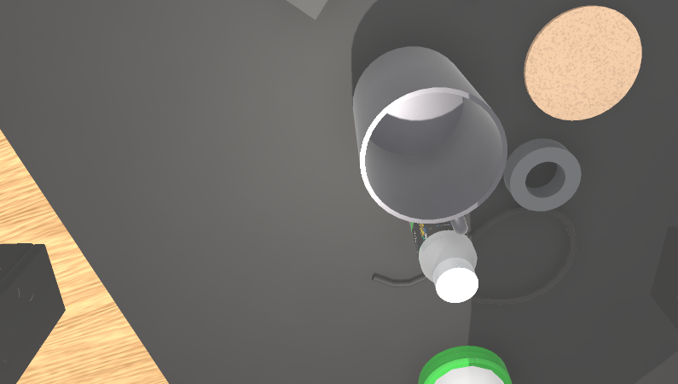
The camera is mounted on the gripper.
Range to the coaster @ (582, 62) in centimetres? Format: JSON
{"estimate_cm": 43.4}
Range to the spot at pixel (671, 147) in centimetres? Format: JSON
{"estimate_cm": 47.0}
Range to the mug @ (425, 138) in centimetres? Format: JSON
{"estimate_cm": 45.9}
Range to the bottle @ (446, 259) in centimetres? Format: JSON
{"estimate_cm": 40.8}
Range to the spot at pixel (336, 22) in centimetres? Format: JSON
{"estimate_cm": 42.2}
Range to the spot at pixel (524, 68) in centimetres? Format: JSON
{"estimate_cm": 43.9}
